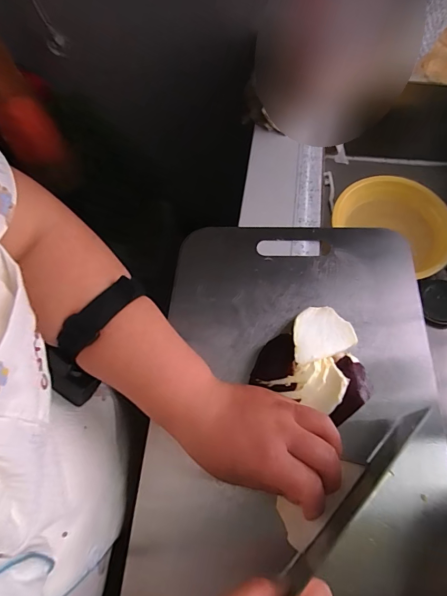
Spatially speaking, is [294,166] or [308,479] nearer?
[308,479]

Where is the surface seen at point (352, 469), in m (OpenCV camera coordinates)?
(0.121, 0.150, 0.336)

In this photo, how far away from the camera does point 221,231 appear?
19.01 inches

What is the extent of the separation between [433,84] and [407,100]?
2.03 inches

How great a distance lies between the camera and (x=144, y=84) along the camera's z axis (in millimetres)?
809

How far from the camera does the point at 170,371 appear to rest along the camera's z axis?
330 millimetres

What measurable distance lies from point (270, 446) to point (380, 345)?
0.175 m

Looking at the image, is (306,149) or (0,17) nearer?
(306,149)

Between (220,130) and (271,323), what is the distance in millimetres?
643

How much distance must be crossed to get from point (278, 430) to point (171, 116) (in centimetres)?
80.9

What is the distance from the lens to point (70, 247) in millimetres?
324

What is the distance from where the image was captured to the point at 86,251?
0.332 meters

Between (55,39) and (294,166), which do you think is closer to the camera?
(294,166)

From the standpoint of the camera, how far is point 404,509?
1.457 ft

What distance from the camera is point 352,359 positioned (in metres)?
0.392

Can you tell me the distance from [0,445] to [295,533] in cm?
24.2

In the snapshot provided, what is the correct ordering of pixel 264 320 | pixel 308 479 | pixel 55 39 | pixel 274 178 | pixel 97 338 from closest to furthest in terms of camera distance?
pixel 308 479, pixel 97 338, pixel 264 320, pixel 274 178, pixel 55 39

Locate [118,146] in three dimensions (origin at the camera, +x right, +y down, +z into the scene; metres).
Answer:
(-0.262, -0.408, 0.969)

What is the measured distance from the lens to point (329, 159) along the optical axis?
72.5 cm

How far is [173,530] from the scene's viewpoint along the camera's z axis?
0.477m

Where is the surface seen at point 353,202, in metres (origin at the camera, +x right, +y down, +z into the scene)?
(0.256, -0.189, 0.652)

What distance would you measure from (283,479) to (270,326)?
162mm

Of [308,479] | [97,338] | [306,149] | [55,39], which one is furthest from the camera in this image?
[55,39]
